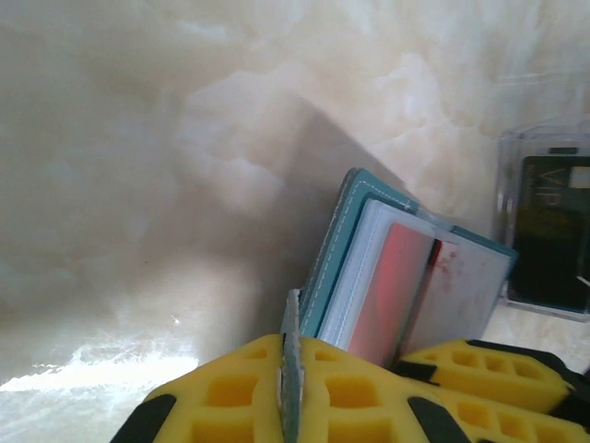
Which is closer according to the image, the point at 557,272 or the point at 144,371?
the point at 144,371

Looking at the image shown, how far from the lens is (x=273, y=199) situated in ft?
0.398

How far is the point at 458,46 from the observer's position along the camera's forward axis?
0.512 ft

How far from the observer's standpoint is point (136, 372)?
0.108 metres

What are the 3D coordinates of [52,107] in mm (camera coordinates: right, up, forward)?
(-54, 27, 82)

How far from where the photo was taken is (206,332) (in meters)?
0.119

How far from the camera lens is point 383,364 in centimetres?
14.6

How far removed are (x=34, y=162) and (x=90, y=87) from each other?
22 millimetres

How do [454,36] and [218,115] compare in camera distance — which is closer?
[218,115]

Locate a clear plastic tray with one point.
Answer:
(544, 231)

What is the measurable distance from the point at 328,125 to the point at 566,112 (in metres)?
0.196

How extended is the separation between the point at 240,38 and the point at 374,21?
0.055 m

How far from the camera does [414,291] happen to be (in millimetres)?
145

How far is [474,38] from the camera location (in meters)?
0.161

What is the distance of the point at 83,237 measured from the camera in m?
0.092

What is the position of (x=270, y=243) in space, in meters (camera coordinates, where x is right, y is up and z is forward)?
(-0.006, -0.006, 0.125)

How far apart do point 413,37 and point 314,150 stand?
6.3 centimetres

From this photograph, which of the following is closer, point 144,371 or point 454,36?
point 144,371
